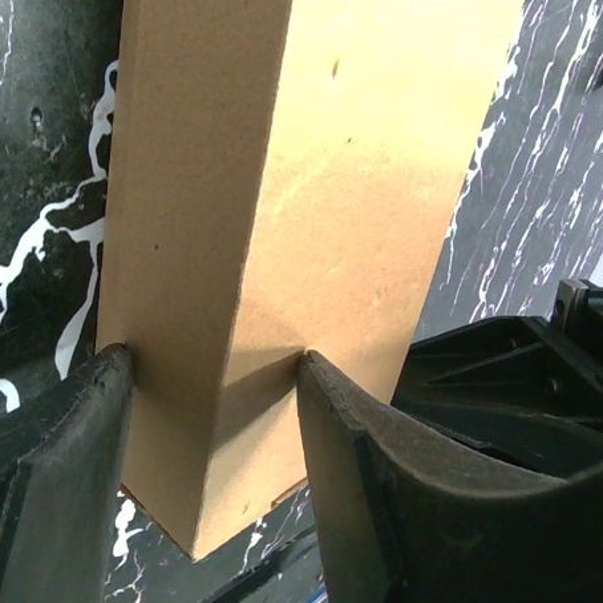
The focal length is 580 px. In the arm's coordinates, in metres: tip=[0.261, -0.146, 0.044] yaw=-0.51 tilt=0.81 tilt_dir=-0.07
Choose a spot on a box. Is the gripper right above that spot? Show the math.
Box: pixel (253, 205)
Going straight down, the gripper lands at: (211, 357)
Gap right in the image ≈ -0.008 m (as if seen from straight overhead; perspective puts the point's pixel right of the landing spot)
Gap up in the image ≈ 0.052 m
Image right, in the arm's axes = (cos(yaw), sin(yaw)) = (cos(-0.51), sin(-0.51)) = (0.873, -0.488)
Image up, in the arm's axes = (-sin(yaw), cos(yaw)) = (0.488, 0.873)
Move = gap right · image right + gap up · image up = -0.008 · (0.873, -0.488) + 0.052 · (0.488, 0.873) = (0.018, 0.049) m
New position = tip + move = (0.261, -0.146) + (0.018, 0.049) = (0.279, -0.097) m
Length of the move = √(0.018² + 0.049²) = 0.052 m
Lined up (within 0.02 m)? 0.052 ≥ 0.02, so no
